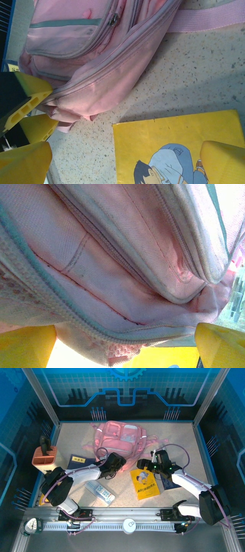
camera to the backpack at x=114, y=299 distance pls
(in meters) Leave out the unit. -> 0.099
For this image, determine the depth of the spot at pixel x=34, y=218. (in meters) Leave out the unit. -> 0.072
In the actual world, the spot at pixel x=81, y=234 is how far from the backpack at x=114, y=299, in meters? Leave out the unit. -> 0.045
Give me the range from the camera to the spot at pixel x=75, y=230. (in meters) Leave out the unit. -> 0.083
